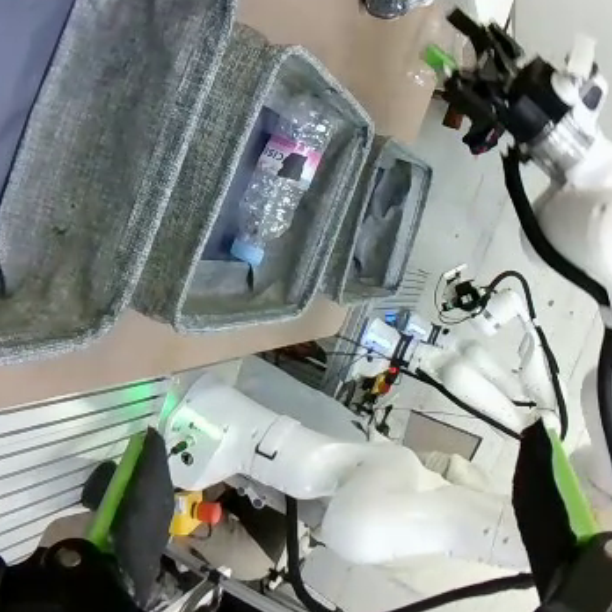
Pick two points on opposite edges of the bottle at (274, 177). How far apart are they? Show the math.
Actual span ~ 5.0 cm
Edge pixels: (256, 169), (304, 191)
Apparent span = sqrt((304 - 256)**2 + (191 - 169)**2) = 53 px
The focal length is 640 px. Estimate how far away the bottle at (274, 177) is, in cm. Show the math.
Distance = focal length * actual span / apparent span = 640 * 5.0 / 53 = 60.4 cm
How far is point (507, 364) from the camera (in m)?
2.200
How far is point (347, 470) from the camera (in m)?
0.933
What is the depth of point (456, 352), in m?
2.186
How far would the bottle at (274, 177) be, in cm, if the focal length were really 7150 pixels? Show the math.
Distance = focal length * actual span / apparent span = 7150 * 5.0 / 53 = 674.5 cm
